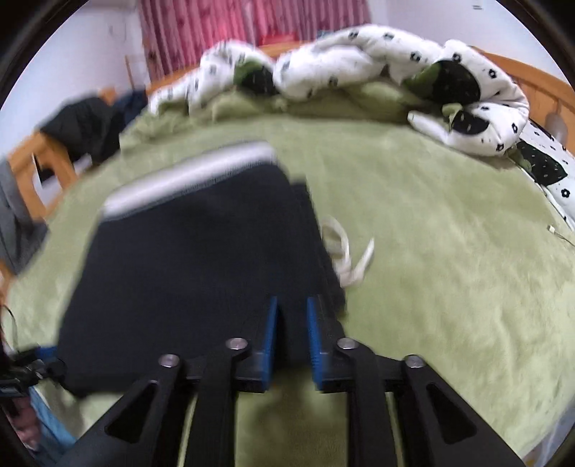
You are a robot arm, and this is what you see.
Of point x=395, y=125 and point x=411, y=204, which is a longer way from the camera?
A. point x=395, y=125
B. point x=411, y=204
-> A
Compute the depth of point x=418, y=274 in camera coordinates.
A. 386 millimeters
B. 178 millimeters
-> B
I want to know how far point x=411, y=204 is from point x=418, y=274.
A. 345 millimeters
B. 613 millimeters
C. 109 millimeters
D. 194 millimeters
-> C
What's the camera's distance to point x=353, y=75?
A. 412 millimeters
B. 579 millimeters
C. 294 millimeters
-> A
